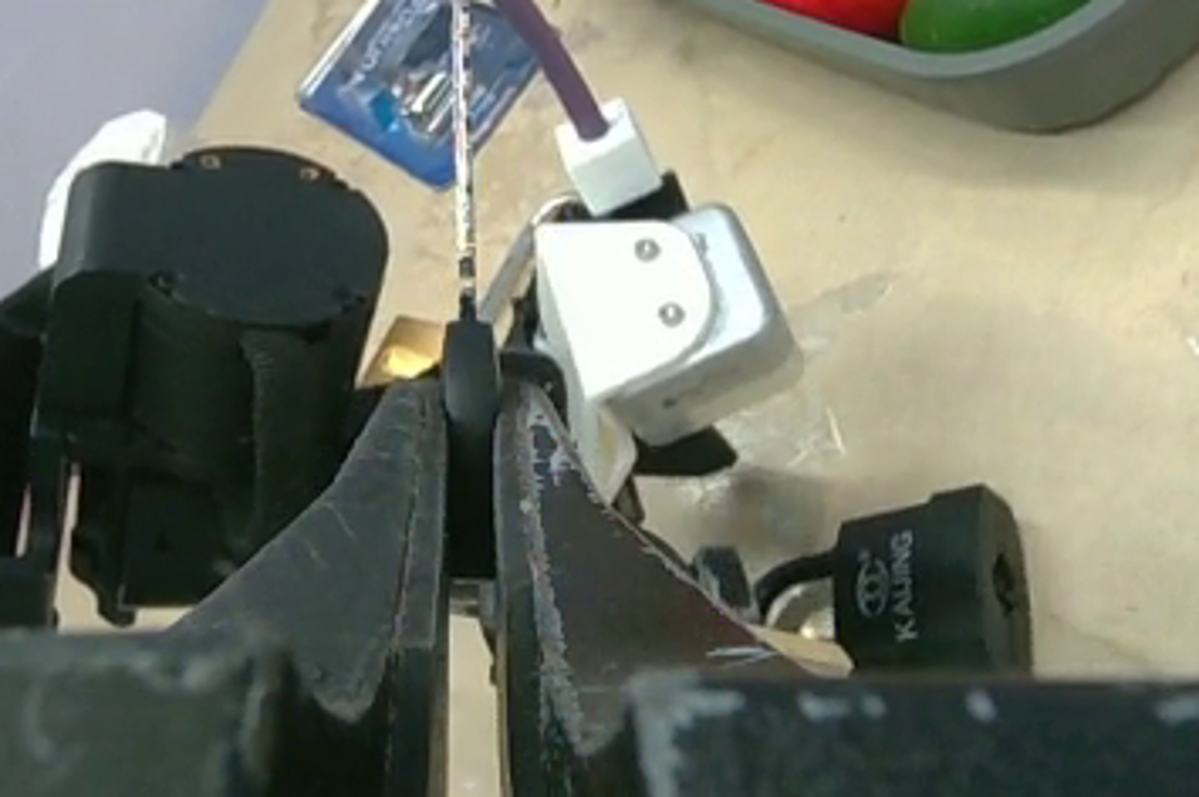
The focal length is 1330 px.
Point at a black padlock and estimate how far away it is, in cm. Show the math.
Pixel: (930, 572)
Edges: (832, 579), (1025, 579)
Size in the image = 1025 - 832 = 193 px
True size ≈ 5.3 cm
Distance from the camera = focal length · true size / size in the image = 1330 · 5.3 / 193 = 36.5 cm
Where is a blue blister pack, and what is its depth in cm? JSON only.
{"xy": [383, 89], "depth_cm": 73.3}
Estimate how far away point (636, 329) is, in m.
0.287
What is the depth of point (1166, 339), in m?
0.387
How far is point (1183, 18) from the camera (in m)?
0.406
